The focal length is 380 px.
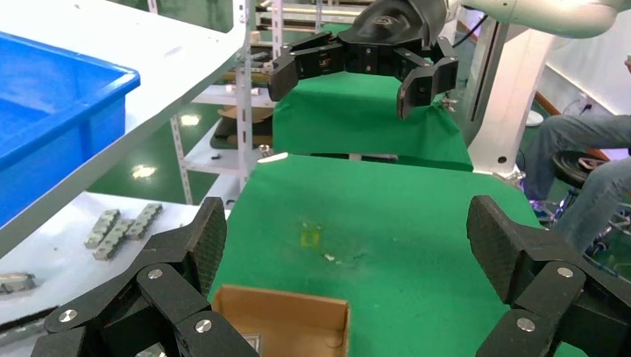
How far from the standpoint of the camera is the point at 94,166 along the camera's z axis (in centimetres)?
34.5

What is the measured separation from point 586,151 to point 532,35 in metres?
0.701

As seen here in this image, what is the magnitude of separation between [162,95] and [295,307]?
0.326 m

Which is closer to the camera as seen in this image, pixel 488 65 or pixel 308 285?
pixel 308 285

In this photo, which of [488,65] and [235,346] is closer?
[235,346]

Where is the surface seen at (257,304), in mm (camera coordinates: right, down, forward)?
(-80, 174, 520)

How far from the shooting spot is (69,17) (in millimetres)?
697

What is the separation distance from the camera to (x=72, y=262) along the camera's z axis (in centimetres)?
76.2

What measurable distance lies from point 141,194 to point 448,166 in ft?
5.377

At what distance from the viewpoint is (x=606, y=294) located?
9.9cm

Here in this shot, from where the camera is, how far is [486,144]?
6.291ft

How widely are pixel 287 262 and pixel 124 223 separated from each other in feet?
1.435

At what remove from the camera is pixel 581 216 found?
1653mm

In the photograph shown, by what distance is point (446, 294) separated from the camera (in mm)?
586

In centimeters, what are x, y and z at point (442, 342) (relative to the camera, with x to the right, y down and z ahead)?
(17.4, 22.6, 51.7)

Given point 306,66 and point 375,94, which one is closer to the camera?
point 306,66

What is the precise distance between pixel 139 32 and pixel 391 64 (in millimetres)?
543

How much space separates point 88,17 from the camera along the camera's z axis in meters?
0.706

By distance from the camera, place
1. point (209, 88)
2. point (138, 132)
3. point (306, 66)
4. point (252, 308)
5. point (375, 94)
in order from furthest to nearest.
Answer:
point (209, 88) → point (375, 94) → point (252, 308) → point (138, 132) → point (306, 66)

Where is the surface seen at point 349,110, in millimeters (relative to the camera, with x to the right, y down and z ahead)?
(120, -240, 1357)

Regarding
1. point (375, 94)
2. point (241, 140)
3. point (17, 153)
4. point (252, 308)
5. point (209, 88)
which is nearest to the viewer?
point (17, 153)

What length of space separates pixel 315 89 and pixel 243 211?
73.2 centimetres

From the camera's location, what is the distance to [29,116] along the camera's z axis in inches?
15.54
